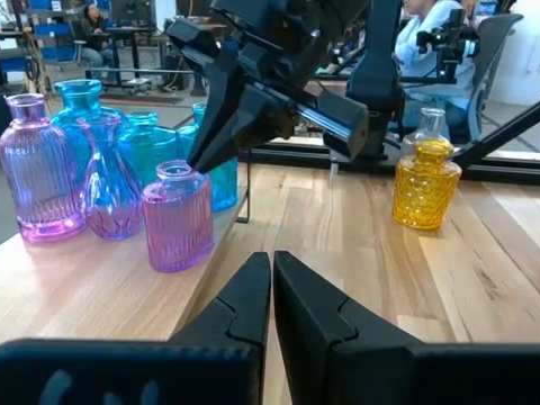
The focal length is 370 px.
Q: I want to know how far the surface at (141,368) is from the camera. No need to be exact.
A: 3cm
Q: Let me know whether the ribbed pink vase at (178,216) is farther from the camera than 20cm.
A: Yes
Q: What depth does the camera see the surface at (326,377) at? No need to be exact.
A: 6cm
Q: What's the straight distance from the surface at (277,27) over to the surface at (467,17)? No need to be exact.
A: 186cm
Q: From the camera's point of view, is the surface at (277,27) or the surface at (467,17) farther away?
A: The surface at (467,17)
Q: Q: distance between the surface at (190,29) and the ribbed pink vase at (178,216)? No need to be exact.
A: 15cm
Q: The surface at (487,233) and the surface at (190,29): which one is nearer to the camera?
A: The surface at (190,29)
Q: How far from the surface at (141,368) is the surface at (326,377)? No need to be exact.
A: 4cm
